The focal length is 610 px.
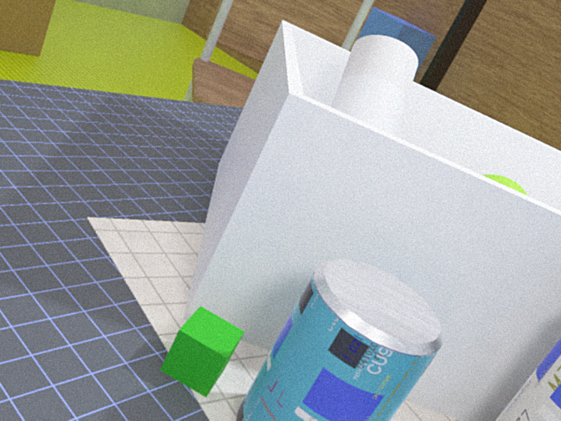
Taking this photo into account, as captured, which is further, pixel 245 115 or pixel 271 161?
pixel 245 115

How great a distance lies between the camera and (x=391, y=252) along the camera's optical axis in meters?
0.392

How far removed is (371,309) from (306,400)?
5.5 centimetres

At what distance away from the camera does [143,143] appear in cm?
64.2

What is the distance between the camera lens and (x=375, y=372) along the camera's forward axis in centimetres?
28.7

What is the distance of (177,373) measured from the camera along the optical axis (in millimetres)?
358

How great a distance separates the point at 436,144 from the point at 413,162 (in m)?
0.318

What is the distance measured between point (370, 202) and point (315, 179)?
3.8 cm

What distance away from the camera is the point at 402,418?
1.388 feet

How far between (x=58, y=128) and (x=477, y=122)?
0.431 metres

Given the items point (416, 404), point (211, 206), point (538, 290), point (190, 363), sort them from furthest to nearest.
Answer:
point (211, 206) → point (416, 404) → point (538, 290) → point (190, 363)

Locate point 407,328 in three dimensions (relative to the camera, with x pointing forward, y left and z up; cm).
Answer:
(29.7, -6.2, -5.7)

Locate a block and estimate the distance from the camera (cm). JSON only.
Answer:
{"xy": [201, 351], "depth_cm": 34.9}

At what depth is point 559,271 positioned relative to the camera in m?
0.400

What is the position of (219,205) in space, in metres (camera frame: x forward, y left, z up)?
(0.479, 0.048, 0.004)

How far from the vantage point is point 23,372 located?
1.038 feet

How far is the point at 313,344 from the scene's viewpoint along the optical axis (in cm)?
29.7
